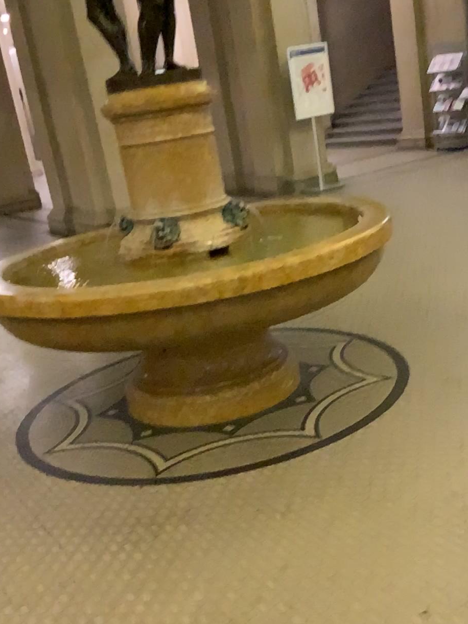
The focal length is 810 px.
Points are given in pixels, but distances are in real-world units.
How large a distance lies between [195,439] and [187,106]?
4.80 ft

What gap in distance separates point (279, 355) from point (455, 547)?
6.31 ft

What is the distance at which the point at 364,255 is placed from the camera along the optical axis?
3.43 m

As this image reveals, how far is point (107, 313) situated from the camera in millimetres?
3069

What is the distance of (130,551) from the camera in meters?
2.77

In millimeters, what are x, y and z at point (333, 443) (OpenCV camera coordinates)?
(406, 538, 3296)

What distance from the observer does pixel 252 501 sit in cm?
296

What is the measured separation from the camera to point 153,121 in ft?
11.9

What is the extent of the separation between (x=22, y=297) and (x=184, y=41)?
1.35 metres

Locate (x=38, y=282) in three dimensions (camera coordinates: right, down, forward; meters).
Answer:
(-0.82, -0.12, 3.47)

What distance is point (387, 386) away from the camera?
12.4 feet

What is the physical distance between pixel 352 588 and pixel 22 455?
188cm

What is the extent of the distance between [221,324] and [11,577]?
3.86 feet

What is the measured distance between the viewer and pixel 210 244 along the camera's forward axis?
12.2ft

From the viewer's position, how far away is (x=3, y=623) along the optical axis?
2469mm

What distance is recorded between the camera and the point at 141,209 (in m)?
3.75

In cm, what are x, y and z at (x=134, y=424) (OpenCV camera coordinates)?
(-47, 53, 381)
